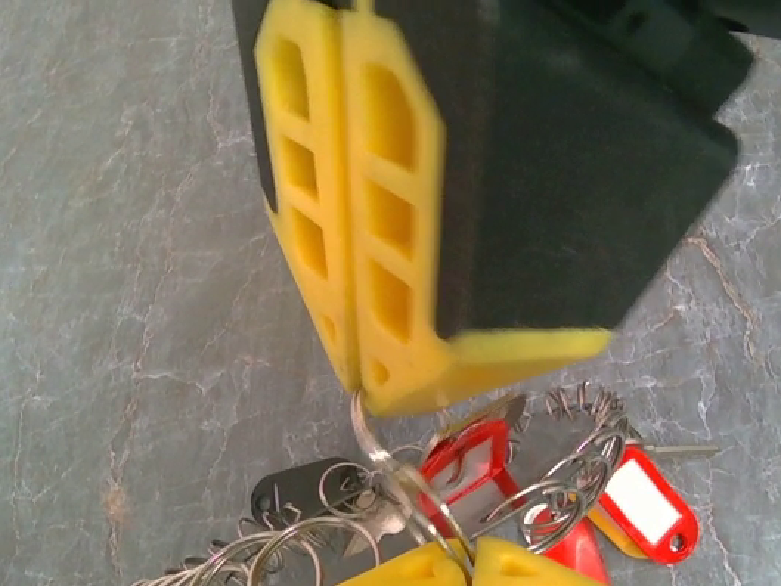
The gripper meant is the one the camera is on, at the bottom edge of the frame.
You're trying to reach the red-tagged key seen at (x=644, y=507). Move left or right? -> Right
From the camera, how far is the red-tagged key seen at (x=644, y=507)? No need to be exact. -> Roughly 19cm
